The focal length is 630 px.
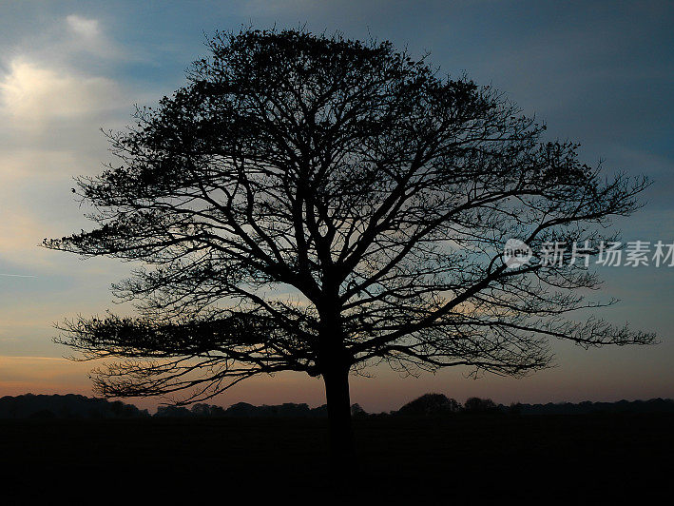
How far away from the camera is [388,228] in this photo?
14254 mm

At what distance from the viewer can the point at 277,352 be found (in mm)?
13659

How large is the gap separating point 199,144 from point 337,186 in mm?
3017

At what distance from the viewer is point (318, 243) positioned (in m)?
14.0

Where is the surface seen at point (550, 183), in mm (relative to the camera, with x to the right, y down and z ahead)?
(4688, -1532, 13885)

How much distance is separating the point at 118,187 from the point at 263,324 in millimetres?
4310

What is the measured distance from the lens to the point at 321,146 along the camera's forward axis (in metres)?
13.5

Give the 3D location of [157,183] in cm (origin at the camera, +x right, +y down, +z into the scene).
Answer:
(-382, -149, 1345)

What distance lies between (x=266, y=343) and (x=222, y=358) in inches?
40.5

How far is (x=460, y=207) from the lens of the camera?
556 inches

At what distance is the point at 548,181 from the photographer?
13.9 m

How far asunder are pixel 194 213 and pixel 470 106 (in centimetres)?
657

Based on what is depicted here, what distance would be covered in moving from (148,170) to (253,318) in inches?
150

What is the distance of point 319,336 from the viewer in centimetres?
1385

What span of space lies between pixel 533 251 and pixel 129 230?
880 cm

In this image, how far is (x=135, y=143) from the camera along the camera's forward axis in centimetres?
1375

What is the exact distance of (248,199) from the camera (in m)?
13.7

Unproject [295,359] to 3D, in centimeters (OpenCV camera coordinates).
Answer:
(-92, 233, 1388)
